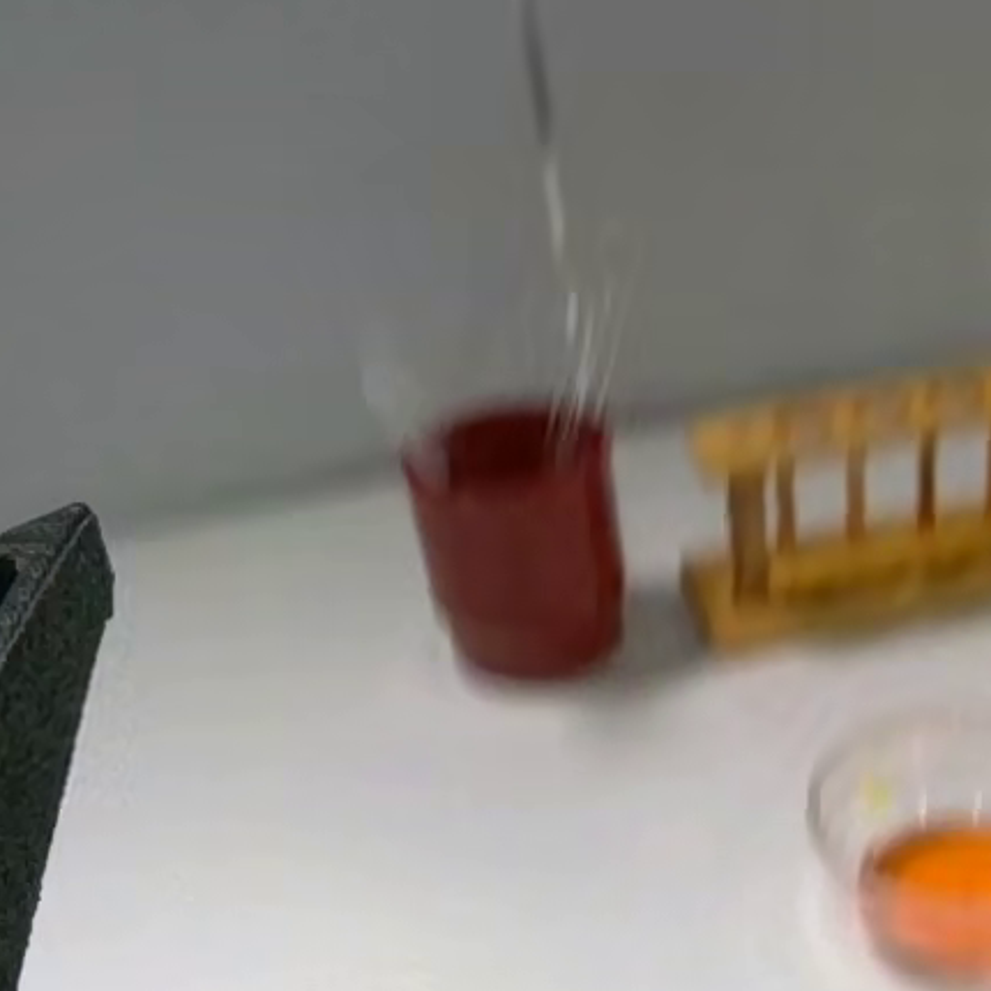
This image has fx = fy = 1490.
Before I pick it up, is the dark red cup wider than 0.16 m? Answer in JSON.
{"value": false}
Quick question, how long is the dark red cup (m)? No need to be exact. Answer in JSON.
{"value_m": 0.11}
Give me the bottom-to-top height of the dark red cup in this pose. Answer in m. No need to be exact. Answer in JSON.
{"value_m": 0.09}
